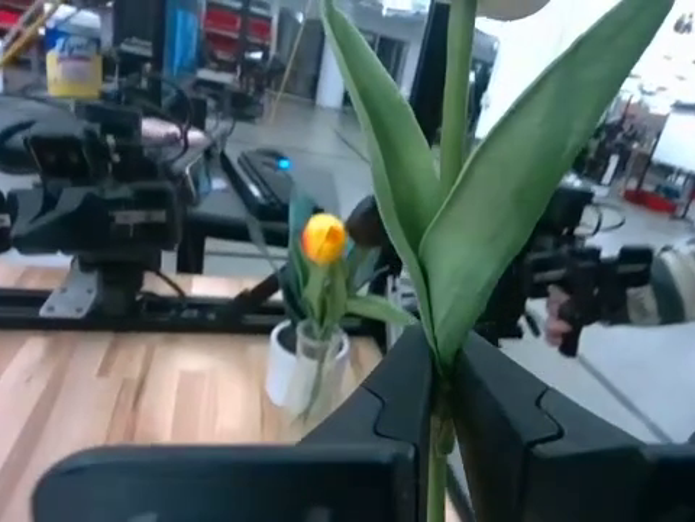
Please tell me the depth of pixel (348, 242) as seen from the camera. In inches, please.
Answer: Roughly 12.7 in from the viewpoint.
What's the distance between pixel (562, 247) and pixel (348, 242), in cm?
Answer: roughly 42.1 cm
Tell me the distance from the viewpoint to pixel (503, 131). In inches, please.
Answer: Approximately 3.4 in.
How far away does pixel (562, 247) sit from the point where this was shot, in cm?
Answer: I'd say 62.2 cm.
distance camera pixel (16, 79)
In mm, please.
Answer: Pixel (16, 79) sits about 1080 mm away.
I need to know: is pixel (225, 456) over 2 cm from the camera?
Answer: Yes.
